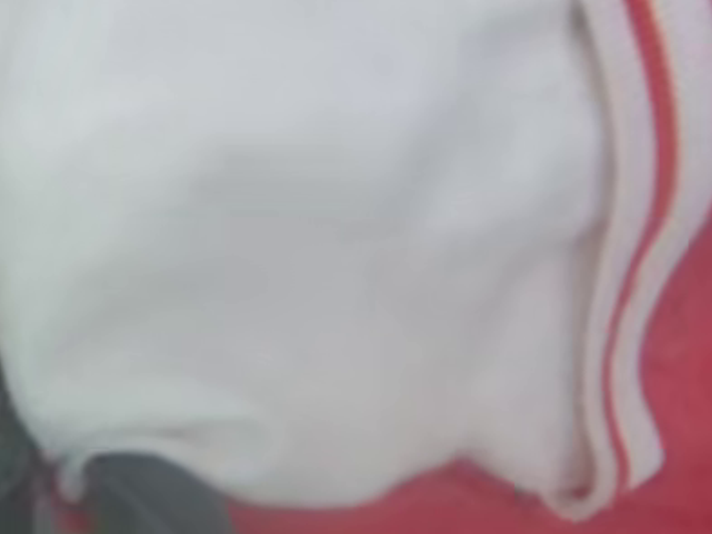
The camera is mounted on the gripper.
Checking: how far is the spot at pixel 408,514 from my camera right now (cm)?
Approximately 12.2 cm.
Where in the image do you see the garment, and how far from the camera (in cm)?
290,91, 8.8 cm
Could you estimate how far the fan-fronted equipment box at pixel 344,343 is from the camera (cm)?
Can't see any fan-fronted equipment box.
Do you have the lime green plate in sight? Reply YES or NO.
NO.
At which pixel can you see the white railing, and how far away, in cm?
White railing not visible.
